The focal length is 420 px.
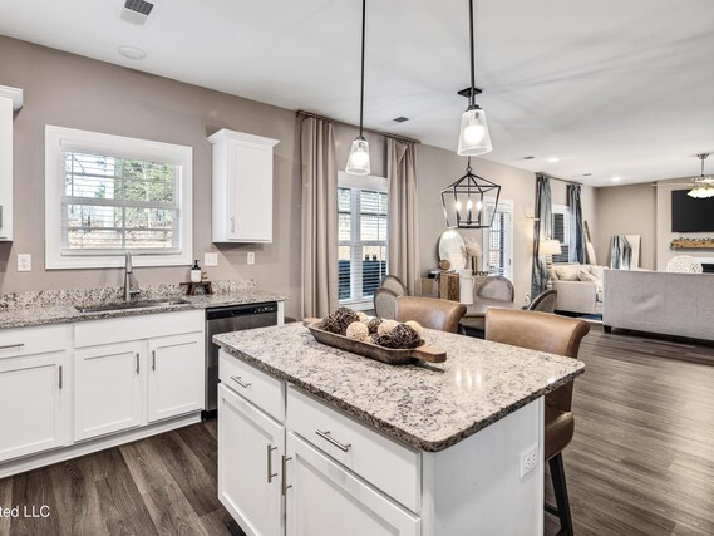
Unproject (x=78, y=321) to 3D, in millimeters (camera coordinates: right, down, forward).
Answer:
(-1709, 331, 2480)

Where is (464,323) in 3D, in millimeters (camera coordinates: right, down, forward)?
(914, 471, 3580)

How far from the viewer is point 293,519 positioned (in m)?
1.43

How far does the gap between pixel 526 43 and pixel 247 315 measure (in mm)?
2827

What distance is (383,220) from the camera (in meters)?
5.22

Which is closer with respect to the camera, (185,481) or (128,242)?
(185,481)

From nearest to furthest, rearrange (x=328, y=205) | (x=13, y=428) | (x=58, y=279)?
(x=13, y=428) → (x=58, y=279) → (x=328, y=205)

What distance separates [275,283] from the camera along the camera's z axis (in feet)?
13.5

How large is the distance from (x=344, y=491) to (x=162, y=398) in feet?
7.00

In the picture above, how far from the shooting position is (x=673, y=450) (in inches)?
108

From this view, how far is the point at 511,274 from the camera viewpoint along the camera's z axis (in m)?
7.34

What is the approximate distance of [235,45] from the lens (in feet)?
9.46

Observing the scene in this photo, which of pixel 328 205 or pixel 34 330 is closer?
pixel 34 330

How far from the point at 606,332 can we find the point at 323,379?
249 inches

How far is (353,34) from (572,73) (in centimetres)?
192

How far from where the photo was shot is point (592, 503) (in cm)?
218

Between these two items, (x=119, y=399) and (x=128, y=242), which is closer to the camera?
(x=119, y=399)

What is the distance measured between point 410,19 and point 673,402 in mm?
3646

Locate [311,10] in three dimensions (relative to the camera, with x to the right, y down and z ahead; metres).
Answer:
(-0.27, -1.54, 2.48)

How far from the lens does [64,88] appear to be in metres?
2.90

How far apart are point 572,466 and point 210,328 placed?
8.33ft

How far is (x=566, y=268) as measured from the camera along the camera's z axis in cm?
821

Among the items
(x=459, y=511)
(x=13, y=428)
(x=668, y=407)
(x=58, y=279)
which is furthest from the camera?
(x=668, y=407)
